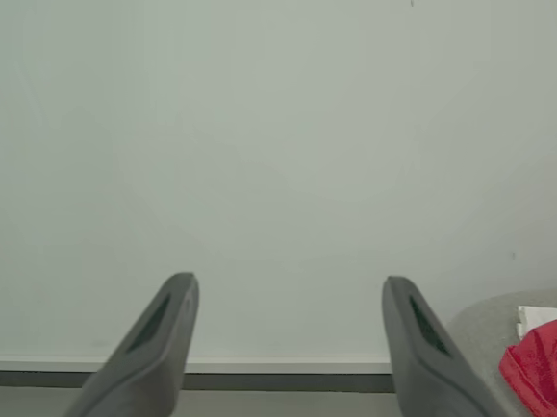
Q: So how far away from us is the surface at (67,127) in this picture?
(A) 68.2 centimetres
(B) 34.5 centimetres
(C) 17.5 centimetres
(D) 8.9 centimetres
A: A
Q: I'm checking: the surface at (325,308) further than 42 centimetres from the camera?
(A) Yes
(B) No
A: A
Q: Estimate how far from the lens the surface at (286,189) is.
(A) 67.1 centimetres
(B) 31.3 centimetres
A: A
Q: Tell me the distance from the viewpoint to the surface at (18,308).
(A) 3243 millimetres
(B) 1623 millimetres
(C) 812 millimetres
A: C
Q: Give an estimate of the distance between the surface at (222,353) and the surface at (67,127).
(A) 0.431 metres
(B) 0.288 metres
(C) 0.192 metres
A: A
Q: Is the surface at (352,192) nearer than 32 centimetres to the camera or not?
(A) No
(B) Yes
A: A
